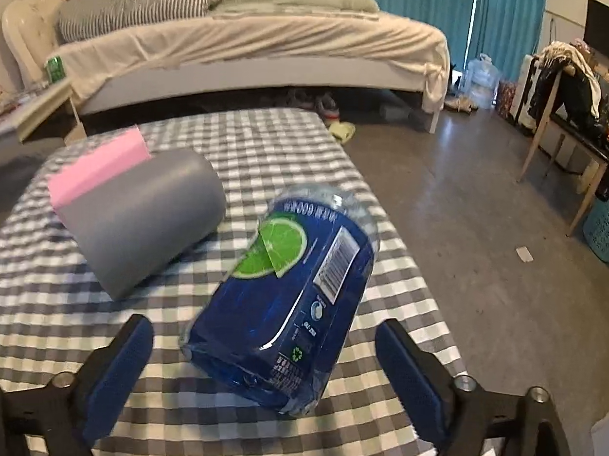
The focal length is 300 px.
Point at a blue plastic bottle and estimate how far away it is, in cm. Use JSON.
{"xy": [272, 329], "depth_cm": 10.4}
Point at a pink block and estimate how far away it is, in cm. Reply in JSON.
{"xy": [120, 154], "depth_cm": 21.7}
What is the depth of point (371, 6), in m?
1.397
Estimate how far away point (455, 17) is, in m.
2.059
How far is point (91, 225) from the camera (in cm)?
14.8
